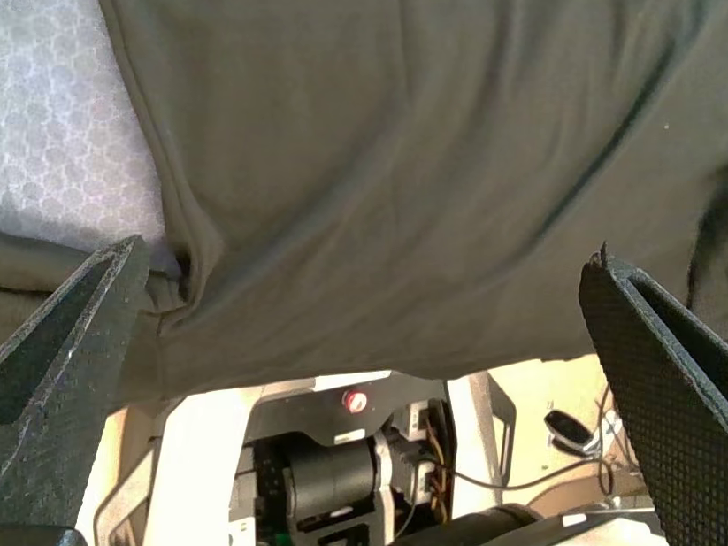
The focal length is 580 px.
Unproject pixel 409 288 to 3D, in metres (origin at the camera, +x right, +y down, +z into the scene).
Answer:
(0.021, 0.007, 0.270)

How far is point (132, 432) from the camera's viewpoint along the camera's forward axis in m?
0.62

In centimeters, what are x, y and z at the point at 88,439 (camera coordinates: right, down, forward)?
(-4.7, 2.9, 9.5)

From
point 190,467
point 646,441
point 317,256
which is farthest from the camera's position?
point 190,467

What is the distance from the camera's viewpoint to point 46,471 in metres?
0.08

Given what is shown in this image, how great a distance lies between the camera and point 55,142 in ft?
0.61

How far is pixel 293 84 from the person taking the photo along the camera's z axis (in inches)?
8.29

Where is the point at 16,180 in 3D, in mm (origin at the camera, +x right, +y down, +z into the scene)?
(-118, -32, 186)

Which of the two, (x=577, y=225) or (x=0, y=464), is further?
(x=577, y=225)

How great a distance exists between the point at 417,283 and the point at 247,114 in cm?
11.3

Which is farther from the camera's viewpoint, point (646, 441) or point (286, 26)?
point (286, 26)

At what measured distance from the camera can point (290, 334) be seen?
251 millimetres

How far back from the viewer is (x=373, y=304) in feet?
0.87

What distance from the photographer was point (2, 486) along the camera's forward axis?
67 millimetres

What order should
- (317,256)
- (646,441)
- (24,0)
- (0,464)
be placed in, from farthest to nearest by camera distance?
(317,256)
(24,0)
(646,441)
(0,464)

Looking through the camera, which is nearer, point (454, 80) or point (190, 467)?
point (454, 80)

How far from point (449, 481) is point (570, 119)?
637 mm

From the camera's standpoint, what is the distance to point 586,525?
1.567 ft

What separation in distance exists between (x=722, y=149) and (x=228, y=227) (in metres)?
0.30

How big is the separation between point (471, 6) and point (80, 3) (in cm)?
15.1

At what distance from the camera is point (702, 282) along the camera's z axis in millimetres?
394

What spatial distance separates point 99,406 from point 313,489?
67.6 centimetres
